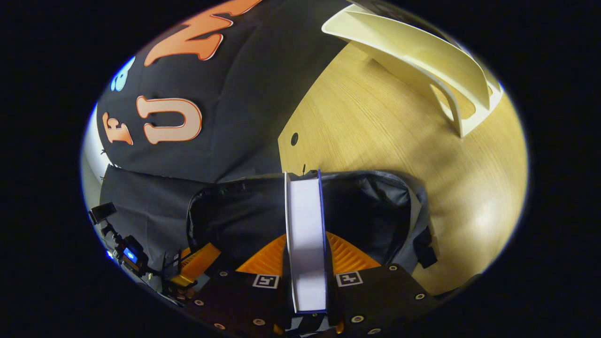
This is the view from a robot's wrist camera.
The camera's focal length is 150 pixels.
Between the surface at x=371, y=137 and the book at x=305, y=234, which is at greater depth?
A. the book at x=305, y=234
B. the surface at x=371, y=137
B
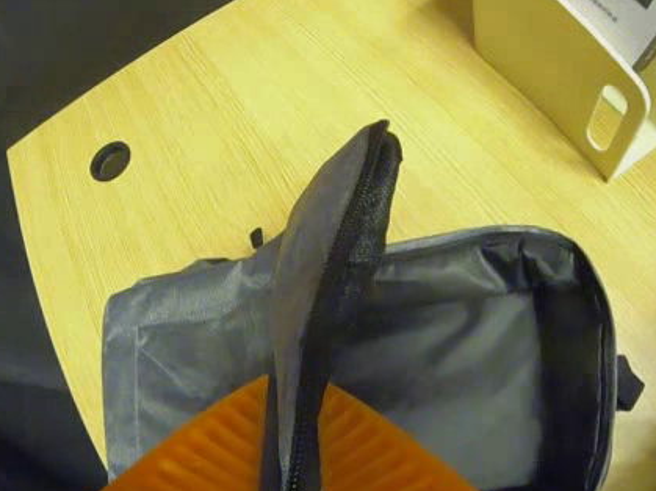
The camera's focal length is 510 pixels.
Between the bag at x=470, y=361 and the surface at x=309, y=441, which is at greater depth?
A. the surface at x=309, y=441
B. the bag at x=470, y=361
B
